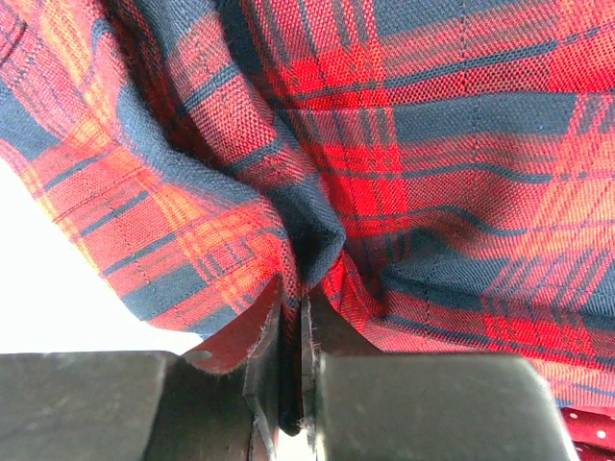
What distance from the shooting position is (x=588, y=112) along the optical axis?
0.104 metres

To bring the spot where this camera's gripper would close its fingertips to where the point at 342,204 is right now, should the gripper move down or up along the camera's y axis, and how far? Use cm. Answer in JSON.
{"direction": "up", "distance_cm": 3.0}

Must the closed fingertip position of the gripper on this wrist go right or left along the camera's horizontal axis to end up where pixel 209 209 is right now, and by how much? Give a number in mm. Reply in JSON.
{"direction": "left", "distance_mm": 34}

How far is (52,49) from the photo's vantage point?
13.6cm

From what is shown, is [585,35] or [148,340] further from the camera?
[148,340]

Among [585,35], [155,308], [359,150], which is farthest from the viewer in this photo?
[155,308]

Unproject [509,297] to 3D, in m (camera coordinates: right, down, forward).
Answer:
(0.074, 0.023, 0.139)

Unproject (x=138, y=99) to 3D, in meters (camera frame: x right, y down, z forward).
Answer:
(-0.058, -0.046, 0.129)

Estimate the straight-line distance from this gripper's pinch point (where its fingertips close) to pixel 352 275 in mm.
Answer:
22

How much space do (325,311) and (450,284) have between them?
2.51 inches

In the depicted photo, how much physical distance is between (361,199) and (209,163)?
0.186 feet

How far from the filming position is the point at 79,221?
17.3 centimetres

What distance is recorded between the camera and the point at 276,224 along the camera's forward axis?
0.131 metres

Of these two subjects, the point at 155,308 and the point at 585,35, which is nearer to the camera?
the point at 585,35

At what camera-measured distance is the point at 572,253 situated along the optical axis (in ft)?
0.411

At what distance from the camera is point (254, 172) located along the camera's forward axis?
0.131 metres

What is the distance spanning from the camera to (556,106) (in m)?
0.105

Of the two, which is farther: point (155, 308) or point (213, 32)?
point (155, 308)

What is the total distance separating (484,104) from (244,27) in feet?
0.249

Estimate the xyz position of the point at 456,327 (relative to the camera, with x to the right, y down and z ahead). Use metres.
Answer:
(0.054, 0.034, 0.138)

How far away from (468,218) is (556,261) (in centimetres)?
3.3

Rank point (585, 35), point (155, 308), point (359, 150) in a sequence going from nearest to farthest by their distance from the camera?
point (585, 35) → point (359, 150) → point (155, 308)

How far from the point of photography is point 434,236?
5.54 inches

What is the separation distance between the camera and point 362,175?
13.4 centimetres

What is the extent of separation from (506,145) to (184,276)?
14.1cm

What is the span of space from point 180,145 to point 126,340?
0.161 metres

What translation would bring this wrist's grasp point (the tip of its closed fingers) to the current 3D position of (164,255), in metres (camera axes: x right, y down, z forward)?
(-0.061, -0.009, 0.025)
